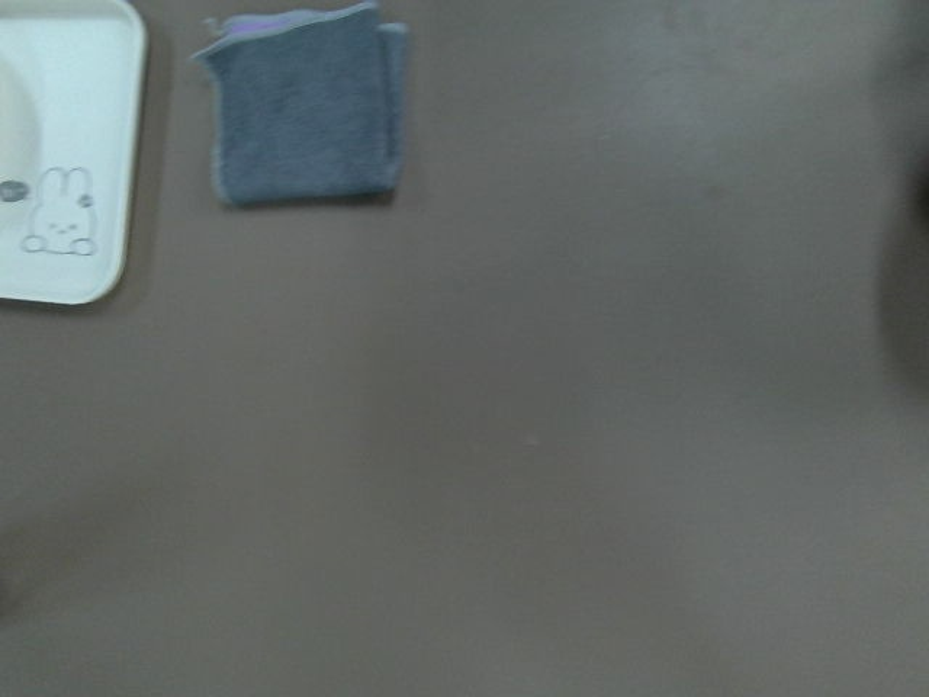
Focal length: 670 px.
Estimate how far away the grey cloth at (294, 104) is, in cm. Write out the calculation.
Actual size ≈ 13.2 cm
Opposite edges: (216, 113), (403, 94)
Size in the image = √((403 − 216)² + (113 − 94)²) = 188 px
Distance from the camera = focal length × actual size ÷ size in the image = 670 × 13.2 ÷ 188 = 47.0 cm
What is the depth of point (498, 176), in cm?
42.6
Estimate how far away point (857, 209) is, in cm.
38.6
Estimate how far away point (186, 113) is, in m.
0.47
